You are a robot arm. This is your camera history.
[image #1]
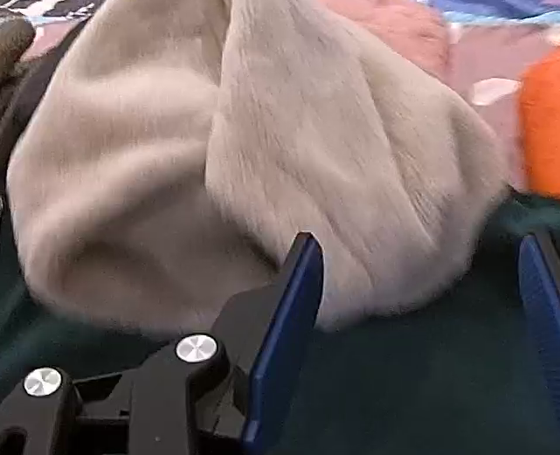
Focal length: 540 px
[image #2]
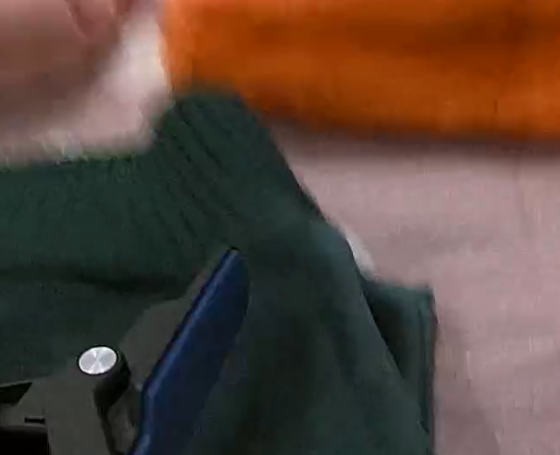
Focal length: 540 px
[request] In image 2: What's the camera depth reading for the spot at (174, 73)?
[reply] Estimated at 9.8in.
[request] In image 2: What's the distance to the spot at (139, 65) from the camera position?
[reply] About 12.4in from the camera.
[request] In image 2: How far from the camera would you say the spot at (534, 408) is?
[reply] I'd estimate 6.0in.
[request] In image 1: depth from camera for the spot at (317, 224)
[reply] The depth is 9.9in.
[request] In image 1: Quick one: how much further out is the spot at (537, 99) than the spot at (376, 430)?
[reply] Depth difference is 5.2in.
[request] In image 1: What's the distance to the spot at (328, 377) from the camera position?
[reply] Around 12.3in.
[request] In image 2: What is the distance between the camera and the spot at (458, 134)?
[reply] Roughly 8.7in from the viewpoint.
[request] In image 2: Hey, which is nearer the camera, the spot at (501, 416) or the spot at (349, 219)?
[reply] It's the spot at (501, 416).
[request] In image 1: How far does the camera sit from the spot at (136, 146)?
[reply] Its depth is about 11.4in.
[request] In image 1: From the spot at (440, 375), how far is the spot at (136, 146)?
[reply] About 8.3in.
